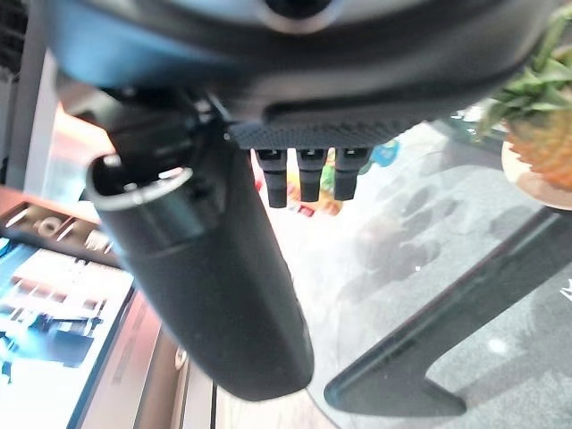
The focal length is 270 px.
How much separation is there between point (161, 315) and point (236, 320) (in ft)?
0.068

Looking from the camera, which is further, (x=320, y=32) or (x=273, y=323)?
(x=273, y=323)

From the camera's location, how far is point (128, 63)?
0.049 metres

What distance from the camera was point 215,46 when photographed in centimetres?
4.7

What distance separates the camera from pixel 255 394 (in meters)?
0.095

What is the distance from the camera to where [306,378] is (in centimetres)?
10.0

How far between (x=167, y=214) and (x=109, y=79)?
2.7cm

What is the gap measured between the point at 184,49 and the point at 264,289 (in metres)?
0.056

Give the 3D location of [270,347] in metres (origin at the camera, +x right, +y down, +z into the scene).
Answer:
(-0.004, 0.039, 0.085)

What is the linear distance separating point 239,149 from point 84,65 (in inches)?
1.34

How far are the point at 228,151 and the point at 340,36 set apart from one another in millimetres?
33

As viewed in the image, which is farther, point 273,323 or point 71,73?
point 273,323

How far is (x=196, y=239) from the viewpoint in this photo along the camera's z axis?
0.061m

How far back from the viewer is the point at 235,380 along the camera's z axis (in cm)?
8.8

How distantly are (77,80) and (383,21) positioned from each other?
5.7 cm

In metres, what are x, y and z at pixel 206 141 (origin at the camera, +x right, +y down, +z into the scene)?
(-0.017, -0.018, 0.061)

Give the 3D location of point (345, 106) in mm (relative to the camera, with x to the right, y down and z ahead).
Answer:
(13, -25, 58)

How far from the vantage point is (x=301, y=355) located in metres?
0.094

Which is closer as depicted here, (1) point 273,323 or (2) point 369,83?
(2) point 369,83

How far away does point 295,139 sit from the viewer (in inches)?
3.01

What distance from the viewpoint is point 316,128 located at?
0.069 meters
